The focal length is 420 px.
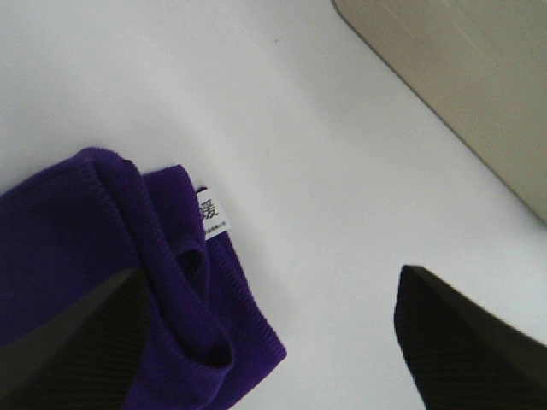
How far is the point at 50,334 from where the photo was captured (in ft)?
0.270

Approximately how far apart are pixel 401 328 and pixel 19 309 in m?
0.151

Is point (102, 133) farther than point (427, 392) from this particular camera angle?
Yes

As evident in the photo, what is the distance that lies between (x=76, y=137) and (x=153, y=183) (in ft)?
0.137

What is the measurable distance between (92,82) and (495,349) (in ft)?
0.681

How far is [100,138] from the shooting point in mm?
211

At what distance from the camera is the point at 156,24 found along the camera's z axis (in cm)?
24.4

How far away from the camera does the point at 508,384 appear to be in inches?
2.72

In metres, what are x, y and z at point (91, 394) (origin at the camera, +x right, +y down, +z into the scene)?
(-0.036, 0.041, 0.085)

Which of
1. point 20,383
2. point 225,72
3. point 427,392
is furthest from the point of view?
point 225,72

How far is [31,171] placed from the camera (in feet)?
0.629

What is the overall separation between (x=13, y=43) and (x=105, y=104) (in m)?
0.048

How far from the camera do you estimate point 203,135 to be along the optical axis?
241 millimetres

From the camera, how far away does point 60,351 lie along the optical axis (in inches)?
3.00

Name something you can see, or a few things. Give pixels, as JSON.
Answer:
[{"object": "towel", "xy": [85, 256]}]

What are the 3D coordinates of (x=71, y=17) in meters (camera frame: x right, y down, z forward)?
(-0.103, -0.087, 0.219)

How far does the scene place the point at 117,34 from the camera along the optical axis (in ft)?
0.752

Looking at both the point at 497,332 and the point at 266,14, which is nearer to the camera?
the point at 497,332
